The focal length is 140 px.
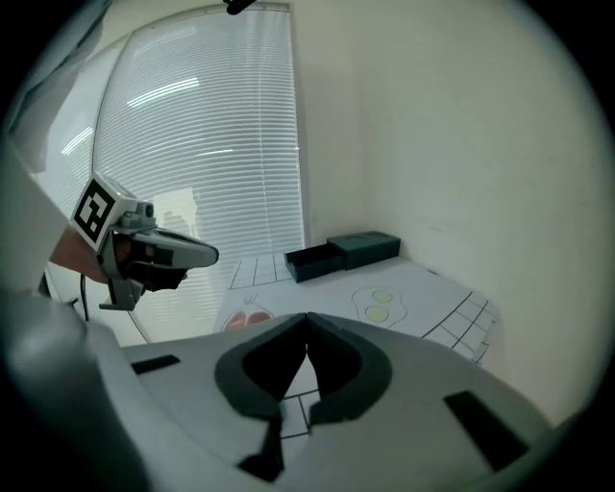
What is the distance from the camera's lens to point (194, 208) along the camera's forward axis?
0.499 meters

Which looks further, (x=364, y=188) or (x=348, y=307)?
(x=364, y=188)

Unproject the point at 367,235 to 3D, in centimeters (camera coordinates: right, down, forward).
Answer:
(22.6, -3.3, 52.8)

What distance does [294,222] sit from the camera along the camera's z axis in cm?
63.4

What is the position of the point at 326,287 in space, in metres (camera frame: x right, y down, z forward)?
(0.046, 0.110, 0.359)

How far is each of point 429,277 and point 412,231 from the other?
161 mm

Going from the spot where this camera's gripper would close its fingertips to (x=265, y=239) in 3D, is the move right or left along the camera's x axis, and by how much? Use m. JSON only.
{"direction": "left", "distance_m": 0.178}

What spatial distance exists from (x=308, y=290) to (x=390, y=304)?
19.3 cm

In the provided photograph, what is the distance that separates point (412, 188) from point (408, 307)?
1.180 feet

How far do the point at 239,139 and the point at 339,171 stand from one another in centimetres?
43.4

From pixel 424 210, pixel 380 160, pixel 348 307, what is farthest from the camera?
pixel 380 160

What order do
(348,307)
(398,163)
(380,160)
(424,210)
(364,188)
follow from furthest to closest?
1. (364,188)
2. (380,160)
3. (398,163)
4. (424,210)
5. (348,307)

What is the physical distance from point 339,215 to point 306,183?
0.206 metres

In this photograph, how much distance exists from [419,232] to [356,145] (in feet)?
1.512

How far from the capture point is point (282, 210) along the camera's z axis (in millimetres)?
606

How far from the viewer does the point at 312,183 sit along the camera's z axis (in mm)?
570

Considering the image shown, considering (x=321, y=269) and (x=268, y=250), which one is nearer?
(x=321, y=269)

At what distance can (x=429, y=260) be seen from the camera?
0.371m

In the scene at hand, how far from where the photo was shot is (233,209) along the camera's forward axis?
1.796 ft

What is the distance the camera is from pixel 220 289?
613mm

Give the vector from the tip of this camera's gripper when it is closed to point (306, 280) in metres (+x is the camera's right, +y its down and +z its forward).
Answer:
(0.001, 0.046, 0.291)

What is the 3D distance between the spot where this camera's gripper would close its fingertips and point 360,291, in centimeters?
26.5

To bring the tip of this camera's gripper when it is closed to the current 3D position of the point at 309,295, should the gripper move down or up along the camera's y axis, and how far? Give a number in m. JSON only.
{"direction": "down", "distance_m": 0.069}

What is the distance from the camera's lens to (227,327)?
0.246 meters

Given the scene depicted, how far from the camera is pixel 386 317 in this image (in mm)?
241

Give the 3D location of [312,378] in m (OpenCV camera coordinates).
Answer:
(0.006, 0.182, 0.156)

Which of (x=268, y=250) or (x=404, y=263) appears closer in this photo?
(x=404, y=263)
